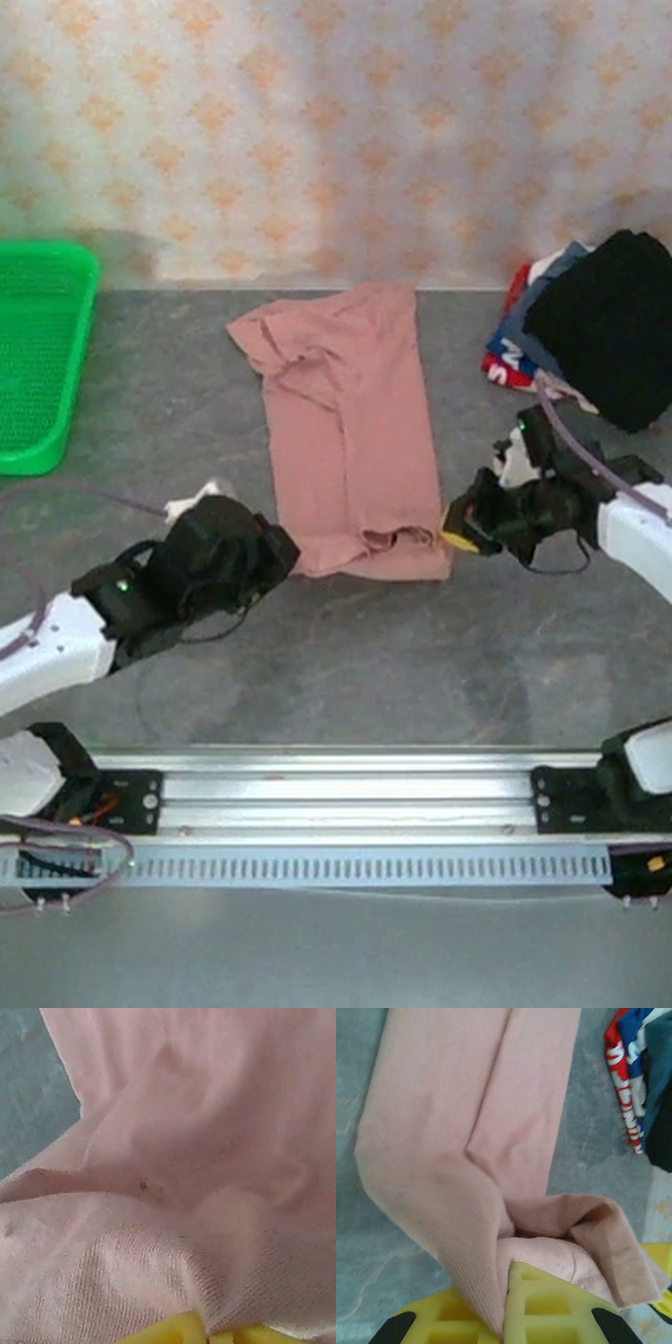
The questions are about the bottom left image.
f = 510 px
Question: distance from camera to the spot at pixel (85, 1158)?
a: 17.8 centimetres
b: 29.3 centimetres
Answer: a

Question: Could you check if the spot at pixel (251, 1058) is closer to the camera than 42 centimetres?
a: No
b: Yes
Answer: b

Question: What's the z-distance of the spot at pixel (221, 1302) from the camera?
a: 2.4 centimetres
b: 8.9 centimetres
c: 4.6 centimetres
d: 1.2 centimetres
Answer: b

